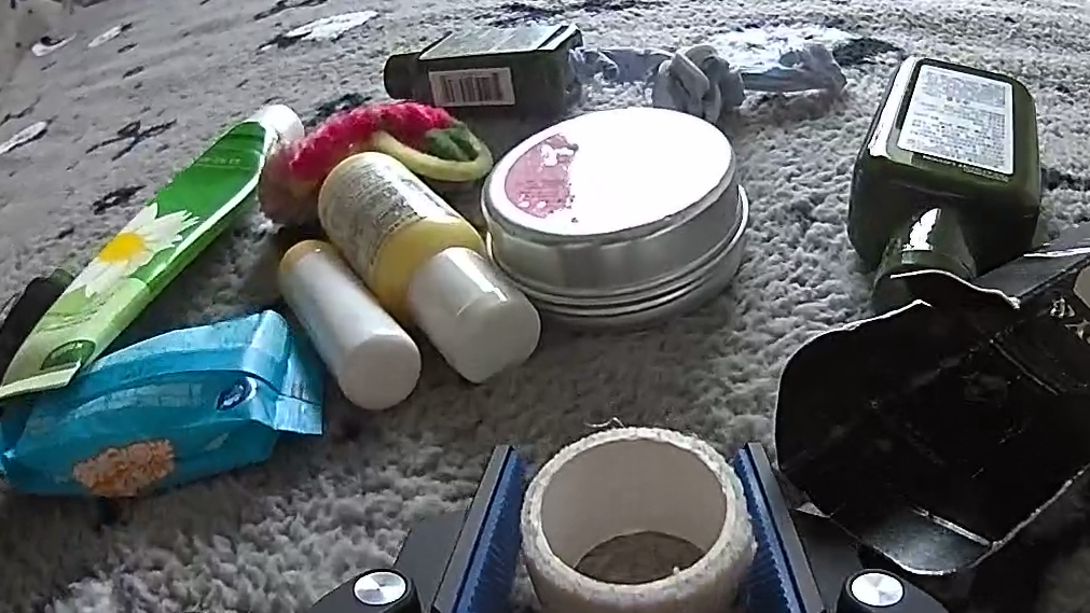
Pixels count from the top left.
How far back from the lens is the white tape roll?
10.8 cm
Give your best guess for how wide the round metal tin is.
6.2 cm
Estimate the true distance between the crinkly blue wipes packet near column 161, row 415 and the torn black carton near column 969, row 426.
16.9 cm
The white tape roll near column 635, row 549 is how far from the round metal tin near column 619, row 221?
7.2 cm
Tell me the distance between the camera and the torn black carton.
11.5 cm
